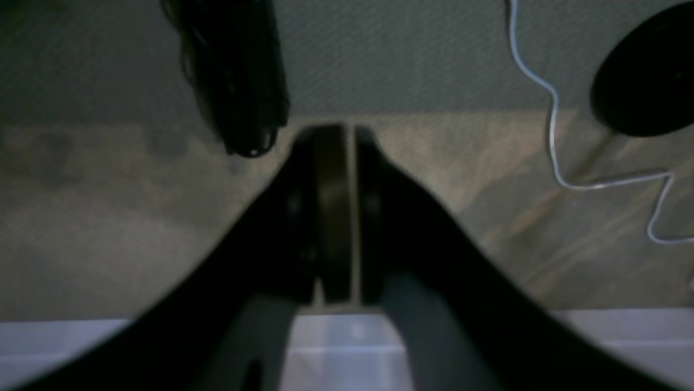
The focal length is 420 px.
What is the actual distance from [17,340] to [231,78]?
3.066ft

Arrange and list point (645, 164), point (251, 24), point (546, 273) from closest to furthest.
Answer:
point (251, 24) → point (645, 164) → point (546, 273)

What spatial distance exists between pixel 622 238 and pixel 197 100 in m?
0.86

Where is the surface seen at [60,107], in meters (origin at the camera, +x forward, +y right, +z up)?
(0.624, -0.425, 0.131)

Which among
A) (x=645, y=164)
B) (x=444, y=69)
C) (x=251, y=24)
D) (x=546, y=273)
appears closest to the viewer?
(x=251, y=24)

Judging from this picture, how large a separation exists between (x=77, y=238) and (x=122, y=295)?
18.4 cm

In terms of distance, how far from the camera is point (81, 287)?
35.60 inches

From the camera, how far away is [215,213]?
777mm

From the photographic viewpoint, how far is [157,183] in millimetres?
725

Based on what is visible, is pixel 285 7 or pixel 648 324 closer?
pixel 285 7

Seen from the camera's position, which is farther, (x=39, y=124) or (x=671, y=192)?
(x=671, y=192)

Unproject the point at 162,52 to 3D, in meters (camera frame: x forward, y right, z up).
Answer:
(0.576, -0.252, 0.195)

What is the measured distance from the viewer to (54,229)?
0.79 m

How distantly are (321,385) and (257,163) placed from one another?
521 mm

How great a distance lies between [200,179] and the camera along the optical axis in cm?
72.3

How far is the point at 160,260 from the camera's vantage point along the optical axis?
85.6 centimetres

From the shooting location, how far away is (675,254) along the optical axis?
35.81 inches

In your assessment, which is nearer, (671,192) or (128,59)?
(128,59)

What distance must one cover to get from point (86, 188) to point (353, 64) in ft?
1.66

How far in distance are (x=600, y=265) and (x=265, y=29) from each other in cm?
84.7

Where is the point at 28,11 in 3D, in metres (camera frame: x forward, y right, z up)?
(0.531, -0.405, 0.233)

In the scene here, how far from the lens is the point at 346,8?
0.55 meters

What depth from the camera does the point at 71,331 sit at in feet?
3.37
